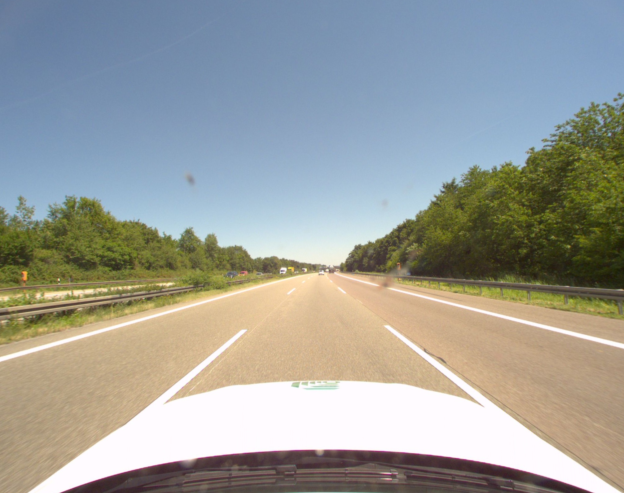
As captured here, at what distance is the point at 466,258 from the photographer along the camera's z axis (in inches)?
1145

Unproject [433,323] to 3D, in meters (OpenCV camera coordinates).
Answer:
(3.27, 2.09, 8.01)

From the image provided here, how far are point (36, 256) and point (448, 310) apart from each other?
4475 centimetres

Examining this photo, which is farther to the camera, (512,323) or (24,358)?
(512,323)

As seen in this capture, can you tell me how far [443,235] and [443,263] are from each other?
3032 mm

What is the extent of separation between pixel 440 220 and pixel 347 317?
29209mm

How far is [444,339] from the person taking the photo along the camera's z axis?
627 centimetres

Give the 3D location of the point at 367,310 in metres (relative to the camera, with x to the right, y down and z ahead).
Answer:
(2.05, 2.35, 10.94)

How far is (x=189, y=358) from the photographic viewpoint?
5073 millimetres

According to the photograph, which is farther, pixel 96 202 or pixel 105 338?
pixel 96 202

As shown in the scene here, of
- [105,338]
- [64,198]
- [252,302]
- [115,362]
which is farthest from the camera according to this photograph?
[64,198]

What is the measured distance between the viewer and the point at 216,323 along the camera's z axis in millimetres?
8766

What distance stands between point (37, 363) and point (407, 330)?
24.3 feet

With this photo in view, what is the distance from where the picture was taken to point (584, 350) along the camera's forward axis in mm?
5284

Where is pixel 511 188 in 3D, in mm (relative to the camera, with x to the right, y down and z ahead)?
(14686, -4125, 22500)

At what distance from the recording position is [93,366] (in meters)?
4.74

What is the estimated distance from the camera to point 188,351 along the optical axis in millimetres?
5559

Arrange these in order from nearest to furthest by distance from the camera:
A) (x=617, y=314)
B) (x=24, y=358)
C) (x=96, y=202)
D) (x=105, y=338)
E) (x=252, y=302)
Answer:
(x=24, y=358) → (x=105, y=338) → (x=617, y=314) → (x=252, y=302) → (x=96, y=202)

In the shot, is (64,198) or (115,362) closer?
(115,362)

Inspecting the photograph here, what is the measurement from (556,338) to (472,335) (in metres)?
1.61

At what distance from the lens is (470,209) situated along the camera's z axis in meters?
29.4

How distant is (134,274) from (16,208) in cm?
1730

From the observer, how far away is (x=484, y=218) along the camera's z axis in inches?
1080
